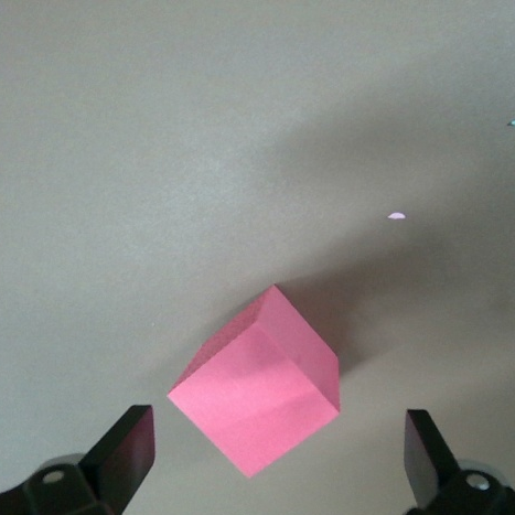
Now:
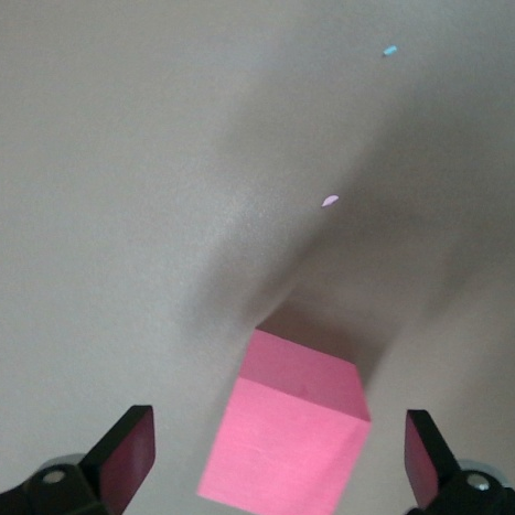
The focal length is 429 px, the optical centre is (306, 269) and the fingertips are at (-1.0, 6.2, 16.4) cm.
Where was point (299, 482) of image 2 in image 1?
[255, 428]
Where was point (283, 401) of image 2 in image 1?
[280, 360]
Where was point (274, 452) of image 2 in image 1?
[249, 395]
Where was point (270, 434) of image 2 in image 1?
[255, 380]
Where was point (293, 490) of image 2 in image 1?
[247, 432]
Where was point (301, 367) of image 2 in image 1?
[301, 338]
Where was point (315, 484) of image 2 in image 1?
[267, 436]
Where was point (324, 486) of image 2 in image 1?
[272, 442]
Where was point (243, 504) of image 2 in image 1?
[199, 422]
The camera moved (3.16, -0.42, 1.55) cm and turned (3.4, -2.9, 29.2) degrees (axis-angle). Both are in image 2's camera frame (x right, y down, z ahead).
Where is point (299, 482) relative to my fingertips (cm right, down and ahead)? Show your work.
Match in image 1: (255, 428)
Lens distortion: small
Corrected for the turn = (255, 428) rotated by (-3.4, 2.9, -29.2) degrees = (367, 456)
Shift in x = 367 − 299 = 68 px
Pixels from centre = 367 − 306 = 61 px
Depth = (focal length × move right − pixels from centre × move ahead) ÷ shift = (429 × 3.16 − 61 × 1.55) ÷ 68 = (1355.64 − 94.55) ÷ 68 = 1261.09 ÷ 68 = 18.5 cm
Right of the camera = (x − centre x) × depth ÷ focal length = (299 − 306) × 18.5 ÷ 429 = -0.3 cm
Down from the camera = (y − centre y) × depth ÷ focal length = (482 − 269) × 18.5 ÷ 429 = 9.2 cm
Offset = (right, down, depth) − fingertips = (-0.3, 9.2, 18.5) − (-1.0, 6.2, 16.4) = (0.7, 3.0, 2.1) cm
Is that point where the fingertips would close? no
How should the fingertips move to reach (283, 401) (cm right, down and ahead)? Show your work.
Match in image 1: (280, 360)
Lens distortion: small
Corrected for the turn = (280, 360) rotated by (-3.4, 2.9, -29.2) degrees = (355, 382)
Shift in x = 355 − 283 = 72 px
Pixels from centre = 355 − 306 = 49 px
Depth = (focal length × move right − pixels from centre × move ahead) ÷ shift = (429 × 3.16 − 49 × 1.55) ÷ 72 = (1355.64 − 75.95) ÷ 72 = 1279.69 ÷ 72 = 17.8 cm
Right of the camera = (x − centre x) × depth ÷ focal length = (283 − 306) × 17.8 ÷ 429 = -1.0 cm
Down from the camera = (y − centre y) × depth ÷ focal length = (401 − 269) × 17.8 ÷ 429 = 5.5 cm
Offset = (right, down, depth) − fingertips = (-1.0, 5.5, 17.8) − (-1.0, 6.2, 16.4) = (0.0, -0.7, 1.4) cm
Is that point where the fingertips would close? maybe
